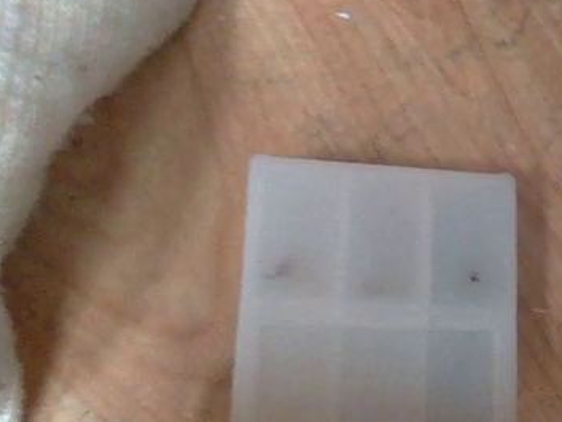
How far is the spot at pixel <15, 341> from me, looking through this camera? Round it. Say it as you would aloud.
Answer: Eleven centimetres.
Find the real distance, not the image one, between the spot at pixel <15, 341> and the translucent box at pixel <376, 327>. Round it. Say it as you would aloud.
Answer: Six centimetres.
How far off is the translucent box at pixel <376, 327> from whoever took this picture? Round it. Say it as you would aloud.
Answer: Ten centimetres.
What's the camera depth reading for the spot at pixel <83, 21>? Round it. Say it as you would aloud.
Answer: Ten centimetres.
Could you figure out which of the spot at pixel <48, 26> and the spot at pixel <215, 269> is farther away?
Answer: The spot at pixel <215, 269>.
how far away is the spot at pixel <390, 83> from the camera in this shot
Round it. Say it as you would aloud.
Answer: Thirteen centimetres.
